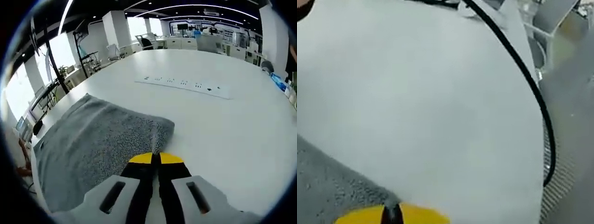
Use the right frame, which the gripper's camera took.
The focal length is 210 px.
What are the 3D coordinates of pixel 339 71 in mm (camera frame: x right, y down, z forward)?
(-126, -50, 220)

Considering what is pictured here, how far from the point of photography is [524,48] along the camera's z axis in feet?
1.38

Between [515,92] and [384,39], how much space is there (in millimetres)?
214

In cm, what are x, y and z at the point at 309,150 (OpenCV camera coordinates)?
(-10.5, 3.0, 13.2)

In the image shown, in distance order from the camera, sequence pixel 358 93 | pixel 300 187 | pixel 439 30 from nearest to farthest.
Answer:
pixel 300 187 → pixel 358 93 → pixel 439 30

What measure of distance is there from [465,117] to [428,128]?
0.04 metres

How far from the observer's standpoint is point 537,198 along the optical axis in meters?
0.16

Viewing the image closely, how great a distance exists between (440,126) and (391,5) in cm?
42.2

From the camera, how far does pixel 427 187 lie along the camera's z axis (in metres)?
0.14

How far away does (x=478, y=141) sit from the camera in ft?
0.62

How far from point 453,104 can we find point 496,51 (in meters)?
0.19

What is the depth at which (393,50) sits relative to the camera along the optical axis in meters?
0.28

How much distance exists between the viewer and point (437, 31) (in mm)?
369

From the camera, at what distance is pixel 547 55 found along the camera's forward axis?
108.0 cm

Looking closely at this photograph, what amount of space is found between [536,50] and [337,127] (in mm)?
1312

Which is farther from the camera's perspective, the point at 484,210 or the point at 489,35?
the point at 489,35

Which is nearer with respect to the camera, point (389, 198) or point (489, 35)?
point (389, 198)

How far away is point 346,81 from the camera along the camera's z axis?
0.684ft

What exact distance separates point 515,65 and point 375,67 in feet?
0.76

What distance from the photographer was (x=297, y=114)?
157 millimetres

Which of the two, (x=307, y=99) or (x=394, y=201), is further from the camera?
(x=307, y=99)

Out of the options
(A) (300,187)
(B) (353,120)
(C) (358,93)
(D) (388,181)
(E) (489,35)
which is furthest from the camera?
(E) (489,35)

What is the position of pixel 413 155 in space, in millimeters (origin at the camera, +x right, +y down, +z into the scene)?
(-25, 35, 161)
